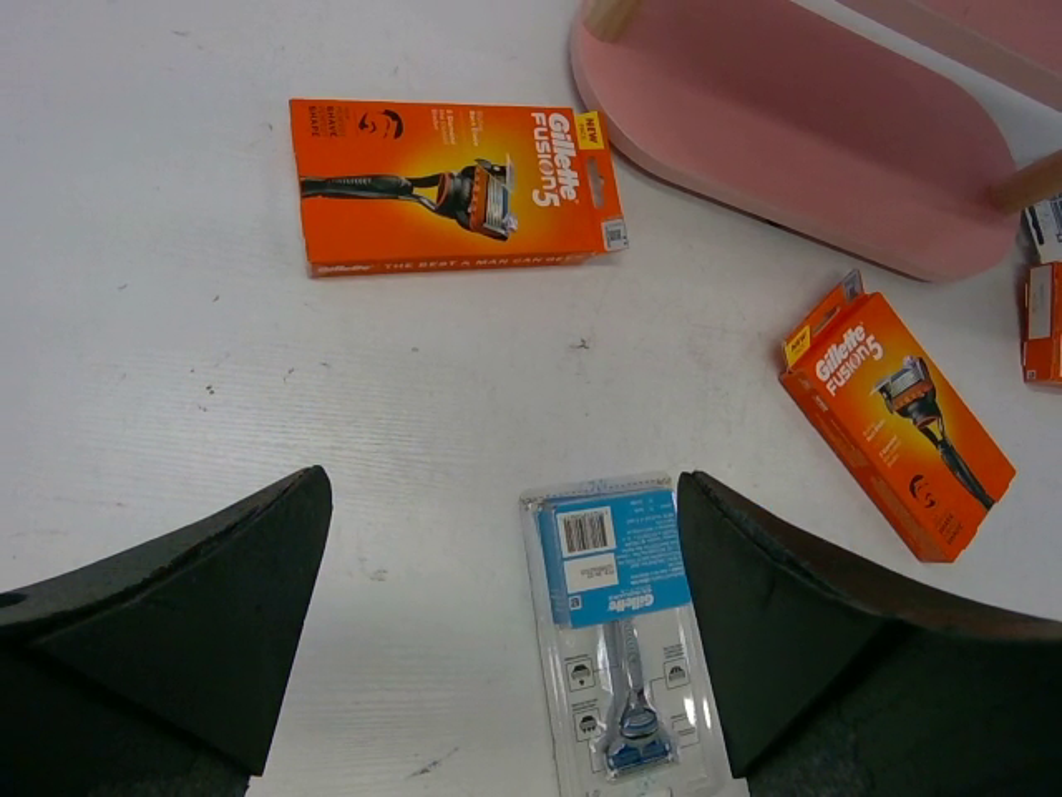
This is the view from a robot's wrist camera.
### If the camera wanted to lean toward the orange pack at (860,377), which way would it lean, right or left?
right

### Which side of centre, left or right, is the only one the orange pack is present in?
right

